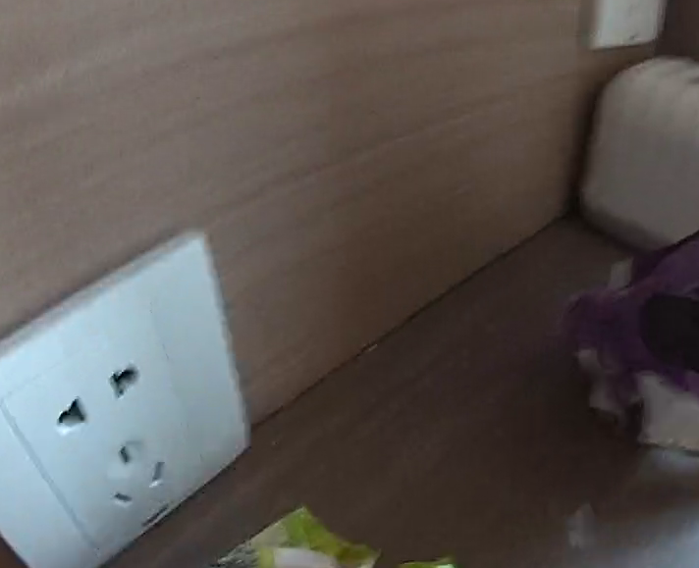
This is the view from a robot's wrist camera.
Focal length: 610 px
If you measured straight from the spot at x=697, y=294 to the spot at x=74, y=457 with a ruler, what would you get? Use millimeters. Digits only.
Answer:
195
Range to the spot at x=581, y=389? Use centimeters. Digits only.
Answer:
22
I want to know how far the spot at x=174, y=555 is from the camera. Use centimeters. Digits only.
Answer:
17
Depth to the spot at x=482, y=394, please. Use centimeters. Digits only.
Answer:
22
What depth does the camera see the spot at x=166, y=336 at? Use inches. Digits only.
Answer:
6
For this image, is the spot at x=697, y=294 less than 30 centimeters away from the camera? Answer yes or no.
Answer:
Yes.
